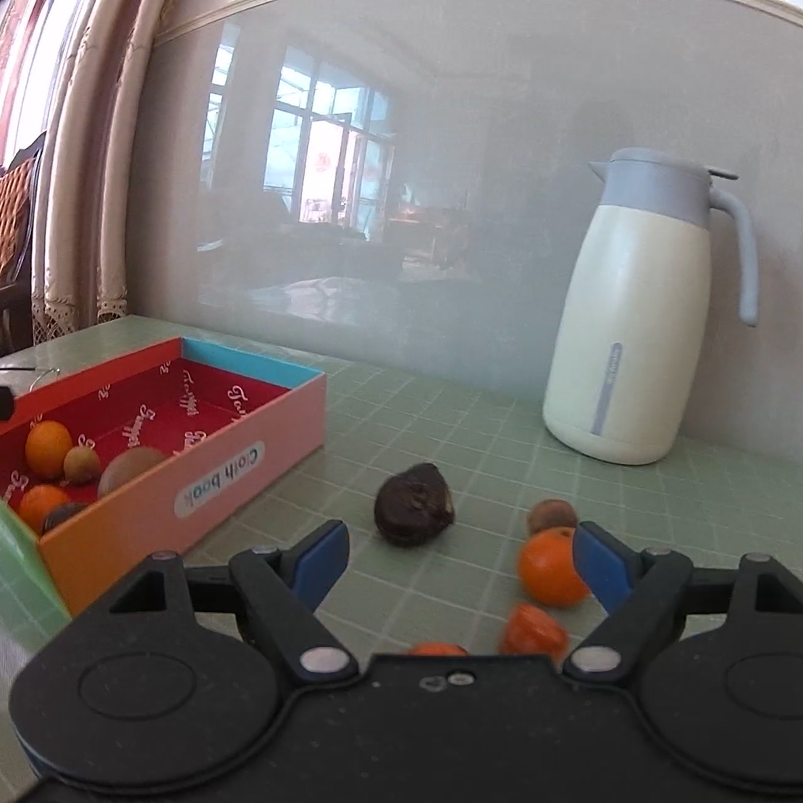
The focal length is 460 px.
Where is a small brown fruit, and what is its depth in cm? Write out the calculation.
Location: (551, 514)
Edges: (526, 520), (575, 510)
Apparent size = √((575 - 526)² + (520 - 510)²) = 50 px
Real size ≈ 2.9 cm
Distance = focal length · real size / apparent size = 460 · 2.9 / 50 = 26.7 cm
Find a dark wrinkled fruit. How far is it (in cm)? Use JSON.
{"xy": [414, 504], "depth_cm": 25.0}
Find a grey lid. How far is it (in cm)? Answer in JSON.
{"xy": [656, 157], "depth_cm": 29.4}
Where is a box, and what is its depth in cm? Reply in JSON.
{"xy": [275, 433], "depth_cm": 27.0}
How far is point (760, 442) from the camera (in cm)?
44.4
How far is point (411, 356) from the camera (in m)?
0.54
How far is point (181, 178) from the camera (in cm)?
55.7
